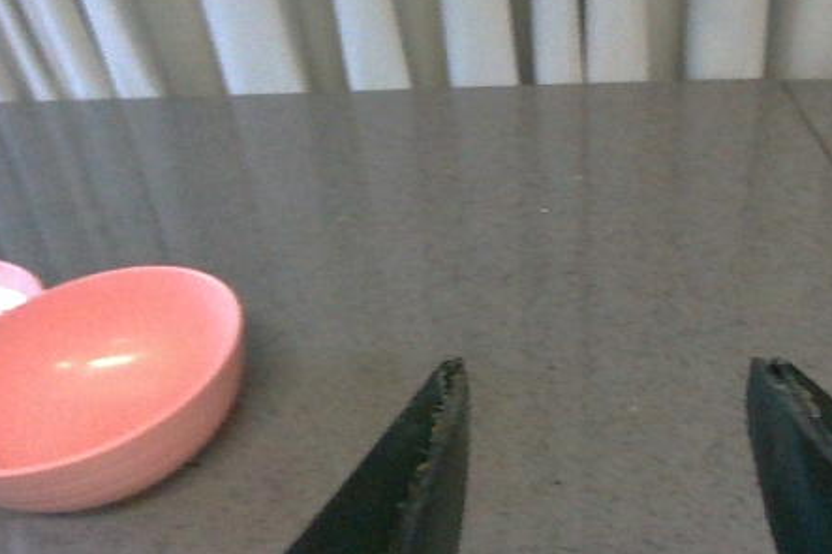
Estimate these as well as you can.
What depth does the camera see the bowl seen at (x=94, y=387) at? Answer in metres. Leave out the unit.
0.363
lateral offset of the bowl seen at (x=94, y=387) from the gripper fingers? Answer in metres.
0.218 to the left
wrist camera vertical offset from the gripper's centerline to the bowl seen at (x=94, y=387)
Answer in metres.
0.188 down
